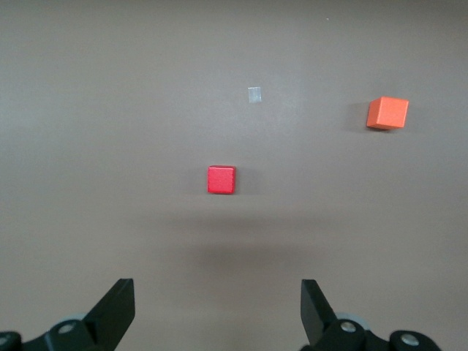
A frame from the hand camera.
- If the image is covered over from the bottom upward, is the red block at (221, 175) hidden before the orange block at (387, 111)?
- yes
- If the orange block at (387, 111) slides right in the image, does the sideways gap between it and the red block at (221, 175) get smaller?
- no
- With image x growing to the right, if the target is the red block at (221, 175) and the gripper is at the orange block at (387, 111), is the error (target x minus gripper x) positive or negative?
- negative
